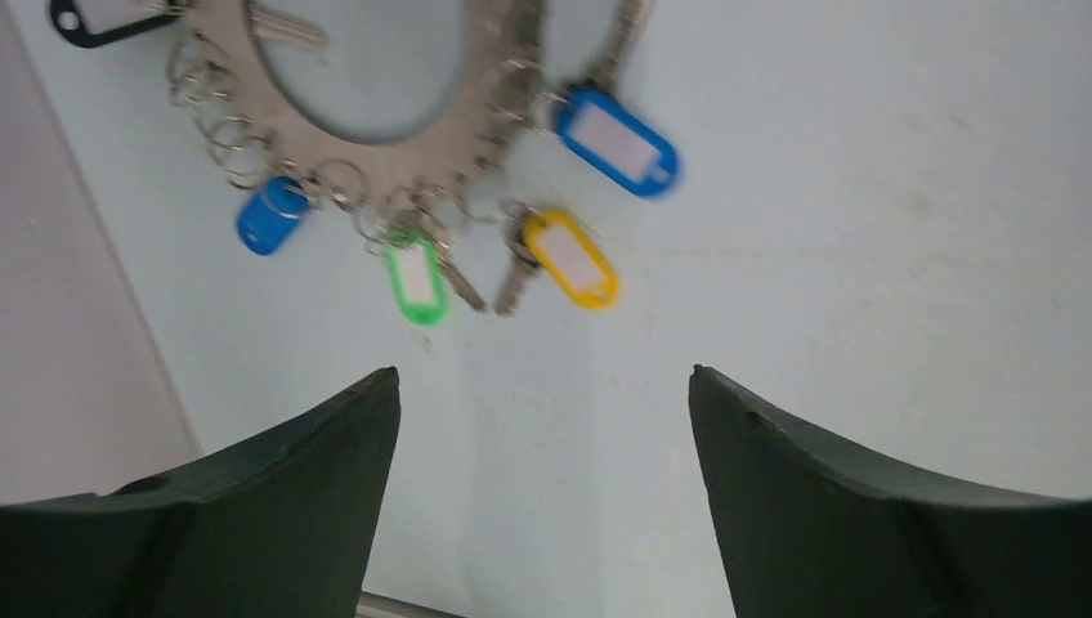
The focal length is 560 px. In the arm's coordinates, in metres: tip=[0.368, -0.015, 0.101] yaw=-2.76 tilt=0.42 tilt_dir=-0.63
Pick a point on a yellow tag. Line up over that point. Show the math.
Yellow tag: pixel (555, 238)
Where the gripper would land: (596, 252)
Error right in the picture ≈ -0.017 m
Error up in the picture ≈ 0.004 m
Picture right, in the arm's axes = (cos(yaw), sin(yaw)) = (cos(-2.76), sin(-2.76)) = (-0.928, -0.372)
Picture up, in the arm's axes = (-sin(yaw), cos(yaw)) = (0.372, -0.928)
Move = error right × picture right + error up × picture up = -0.017 × (-0.928, -0.372) + 0.004 × (0.372, -0.928) = (0.017, 0.003) m
New position = tip + move = (0.368, -0.015) + (0.017, 0.003) = (0.385, -0.012) m
Length of the move = √(0.017² + 0.003²) = 0.017 m
Lined up before the move (within 0.02 m)? 0.017 < 0.02, so yes
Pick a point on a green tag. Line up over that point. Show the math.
Green tag: pixel (411, 254)
Where the gripper would land: (596, 252)
Error right in the picture ≈ -0.082 m
Error up in the picture ≈ -0.009 m
Picture right, in the arm's axes = (cos(yaw), sin(yaw)) = (cos(-2.76), sin(-2.76)) = (-0.928, -0.372)
Picture up, in the arm's axes = (-sin(yaw), cos(yaw)) = (0.372, -0.928)
Move = error right × picture right + error up × picture up = -0.082 × (-0.928, -0.372) + (-0.009) × (0.372, -0.928) = (0.073, 0.039) m
New position = tip + move = (0.368, -0.015) + (0.073, 0.039) = (0.441, 0.024) m
Length of the move = √(0.073² + 0.039²) = 0.083 m
Lined up before the move (within 0.02 m)? 0.083 ≥ 0.02, so no
